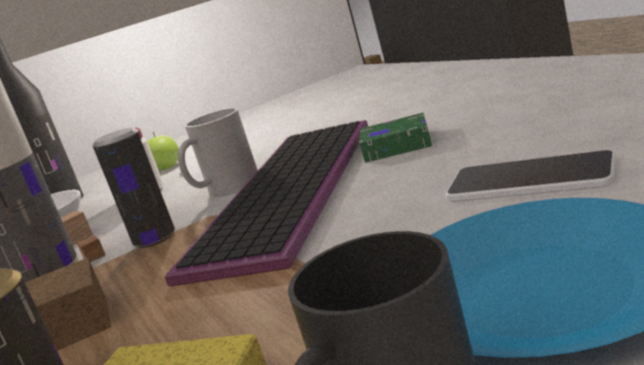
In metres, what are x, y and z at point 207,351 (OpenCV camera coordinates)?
(-0.076, 0.112, 0.446)

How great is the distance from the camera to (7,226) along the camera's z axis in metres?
0.63

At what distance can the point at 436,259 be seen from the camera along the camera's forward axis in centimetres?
35.1

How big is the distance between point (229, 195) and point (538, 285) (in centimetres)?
50.3

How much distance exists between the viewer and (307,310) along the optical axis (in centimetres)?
31.4

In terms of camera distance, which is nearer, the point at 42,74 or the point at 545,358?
the point at 545,358

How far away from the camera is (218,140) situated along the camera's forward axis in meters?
0.86

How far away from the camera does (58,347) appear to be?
0.59m

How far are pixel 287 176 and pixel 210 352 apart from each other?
1.337 feet

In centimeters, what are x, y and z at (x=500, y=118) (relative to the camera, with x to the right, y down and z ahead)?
(23.1, -8.3, 86.5)

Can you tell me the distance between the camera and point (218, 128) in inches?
33.87

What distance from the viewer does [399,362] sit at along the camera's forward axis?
12.10 inches

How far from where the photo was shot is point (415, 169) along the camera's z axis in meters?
0.77

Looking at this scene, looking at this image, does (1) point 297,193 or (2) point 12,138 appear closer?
(2) point 12,138

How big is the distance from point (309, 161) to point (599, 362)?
527 mm

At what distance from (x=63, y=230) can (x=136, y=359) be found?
265 mm

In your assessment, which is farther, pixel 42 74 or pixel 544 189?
pixel 42 74
